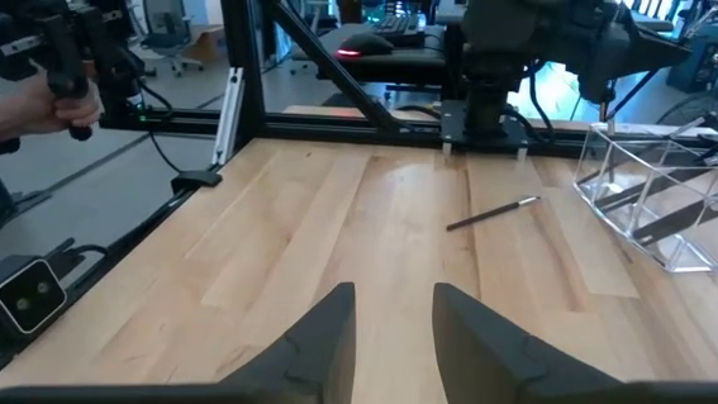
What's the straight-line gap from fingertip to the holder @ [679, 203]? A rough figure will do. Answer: 41 centimetres.
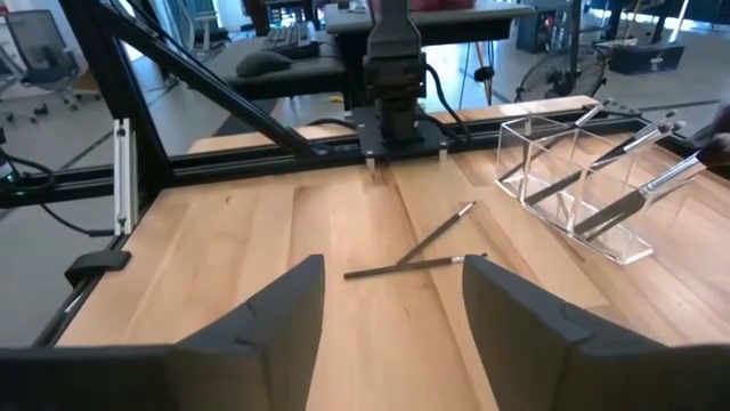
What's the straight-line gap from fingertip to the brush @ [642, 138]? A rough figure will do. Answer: 36 centimetres.
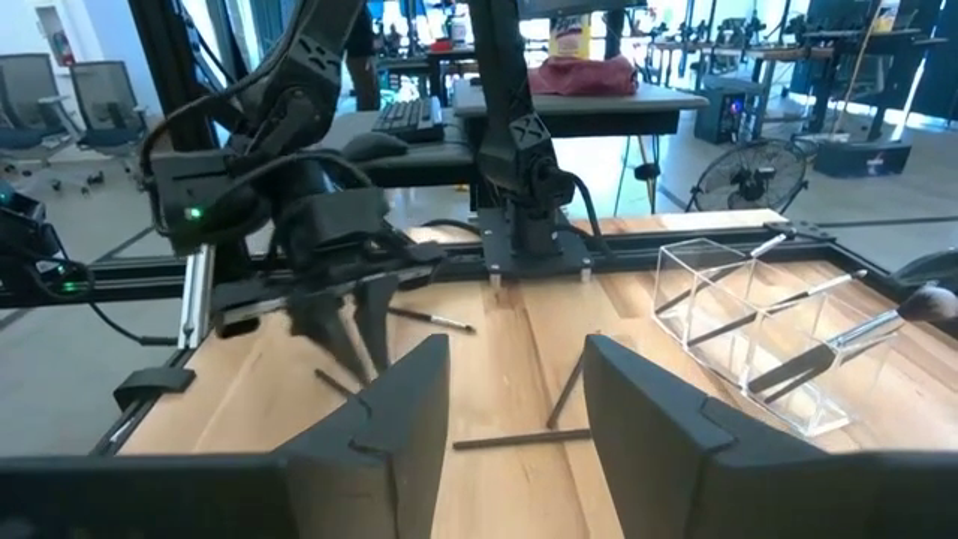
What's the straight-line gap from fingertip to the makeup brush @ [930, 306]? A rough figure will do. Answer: 33 centimetres.
